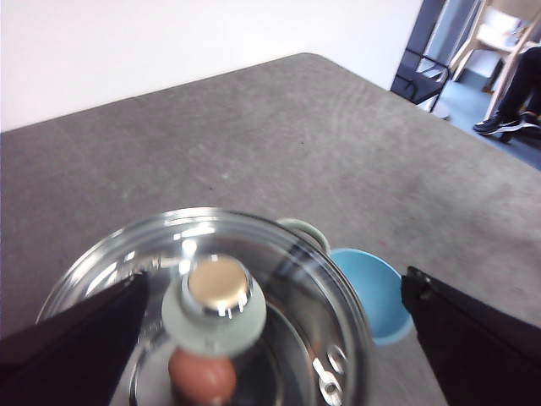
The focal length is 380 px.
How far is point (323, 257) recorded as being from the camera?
1.166 ft

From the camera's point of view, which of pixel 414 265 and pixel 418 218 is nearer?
pixel 414 265

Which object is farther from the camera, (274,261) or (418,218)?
(418,218)

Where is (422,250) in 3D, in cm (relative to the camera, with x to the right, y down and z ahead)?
(21.6, 7.0, 57.1)

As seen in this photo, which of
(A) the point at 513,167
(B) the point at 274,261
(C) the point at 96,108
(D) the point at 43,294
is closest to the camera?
(B) the point at 274,261

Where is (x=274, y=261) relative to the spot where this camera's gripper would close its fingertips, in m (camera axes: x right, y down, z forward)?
(-0.002, 0.030, 0.239)

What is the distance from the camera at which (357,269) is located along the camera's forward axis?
0.47 m

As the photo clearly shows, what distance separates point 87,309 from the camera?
99mm

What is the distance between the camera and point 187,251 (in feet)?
1.17

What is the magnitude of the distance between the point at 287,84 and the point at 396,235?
0.47 meters

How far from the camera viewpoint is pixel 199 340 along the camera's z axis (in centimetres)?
24.6

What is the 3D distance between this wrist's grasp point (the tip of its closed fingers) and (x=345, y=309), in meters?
0.21

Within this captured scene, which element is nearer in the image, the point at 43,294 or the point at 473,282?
the point at 43,294

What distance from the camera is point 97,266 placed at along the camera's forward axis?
30.6 cm

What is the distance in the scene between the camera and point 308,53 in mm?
1048

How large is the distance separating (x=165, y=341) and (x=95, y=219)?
22.8 cm

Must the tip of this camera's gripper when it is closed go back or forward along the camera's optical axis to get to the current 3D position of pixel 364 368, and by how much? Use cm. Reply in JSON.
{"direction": "forward", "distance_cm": 15.8}

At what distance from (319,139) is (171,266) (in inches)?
18.55

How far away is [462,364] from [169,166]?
0.57 metres

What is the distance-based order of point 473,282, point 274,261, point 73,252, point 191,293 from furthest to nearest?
point 473,282
point 73,252
point 274,261
point 191,293

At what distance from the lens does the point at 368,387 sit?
280 millimetres

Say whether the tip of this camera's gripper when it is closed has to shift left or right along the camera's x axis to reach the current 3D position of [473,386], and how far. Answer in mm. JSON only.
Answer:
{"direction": "right", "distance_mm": 49}

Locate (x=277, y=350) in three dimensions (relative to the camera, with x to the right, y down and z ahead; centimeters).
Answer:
(0.1, 14.4, 37.7)

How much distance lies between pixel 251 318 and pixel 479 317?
183 millimetres

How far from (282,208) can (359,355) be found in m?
0.31

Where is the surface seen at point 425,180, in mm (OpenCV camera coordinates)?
(271, -42, 702)

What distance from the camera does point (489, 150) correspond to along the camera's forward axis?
2.688 feet
